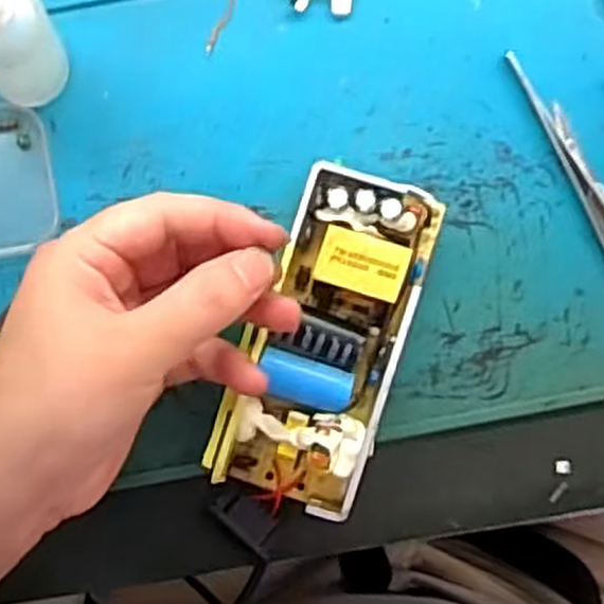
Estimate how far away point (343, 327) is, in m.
0.315
